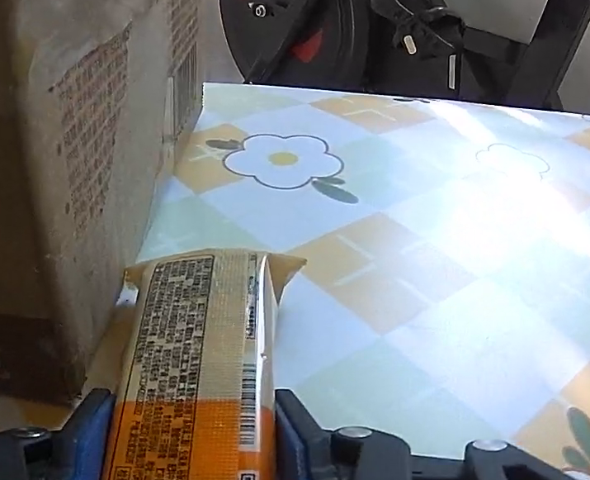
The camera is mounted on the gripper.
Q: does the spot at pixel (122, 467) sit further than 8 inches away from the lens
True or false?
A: False
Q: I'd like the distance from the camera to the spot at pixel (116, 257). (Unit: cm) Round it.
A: 19 centimeters
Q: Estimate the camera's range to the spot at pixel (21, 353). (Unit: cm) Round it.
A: 15 centimeters
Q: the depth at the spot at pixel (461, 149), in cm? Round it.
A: 32 centimeters
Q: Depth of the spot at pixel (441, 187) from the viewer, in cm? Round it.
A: 28 centimeters
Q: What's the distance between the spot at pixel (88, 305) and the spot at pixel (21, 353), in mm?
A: 24 millimeters
